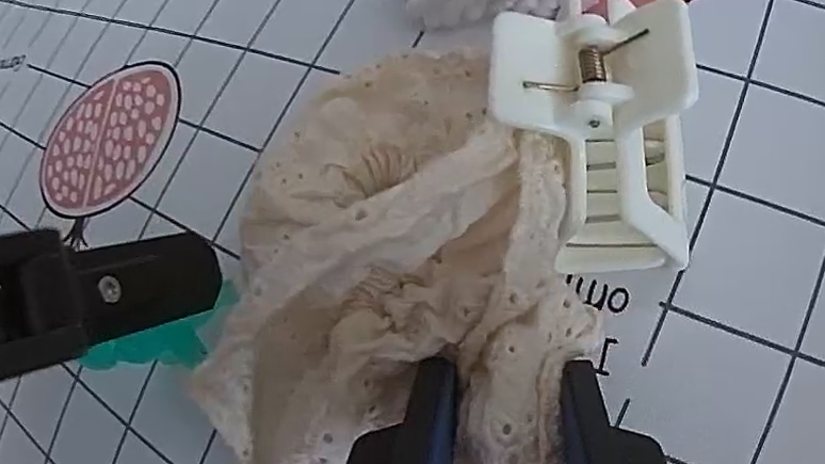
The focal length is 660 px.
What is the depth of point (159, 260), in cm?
12.8
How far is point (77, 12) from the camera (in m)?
0.242
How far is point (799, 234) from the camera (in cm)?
13.3
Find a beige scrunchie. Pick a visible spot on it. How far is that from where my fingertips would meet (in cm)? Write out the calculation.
Where the fingertips would meet: at (503, 387), depth ≈ 12.9 cm
Beige scrunchie: at (400, 221), depth ≈ 10.2 cm
Ahead = object depth − fingertip depth = 10.2 − 12.9 = -2.7 cm
Right of the fingertips ≈ -1.6 cm
Down from the fingertips ≈ -3.4 cm
Distance = √(ahead² + right² + down²) = √((-2.7)² + (-1.6)² + (-3.4)²) = 4.6 cm
